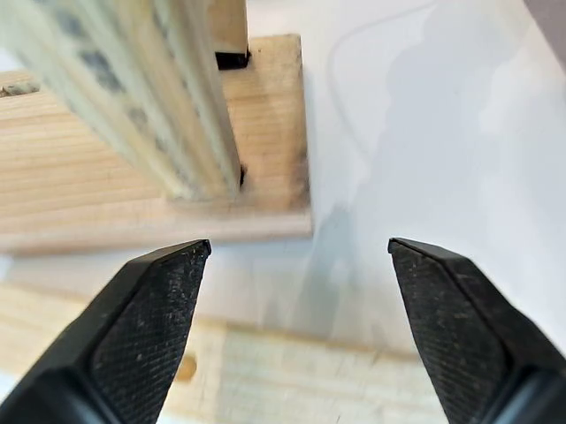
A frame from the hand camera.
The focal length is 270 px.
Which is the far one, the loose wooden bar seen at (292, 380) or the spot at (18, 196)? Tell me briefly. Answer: I'd go with the spot at (18, 196).
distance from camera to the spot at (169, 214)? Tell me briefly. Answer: The spot at (169, 214) sits about 13.2 centimeters away.
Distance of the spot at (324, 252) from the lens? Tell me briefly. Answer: Estimated at 14.1 centimeters.
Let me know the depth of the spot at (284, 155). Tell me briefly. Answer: Somewhere near 14.0 centimeters.
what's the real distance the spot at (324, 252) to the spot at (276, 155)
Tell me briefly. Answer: Just about 5.7 centimeters.
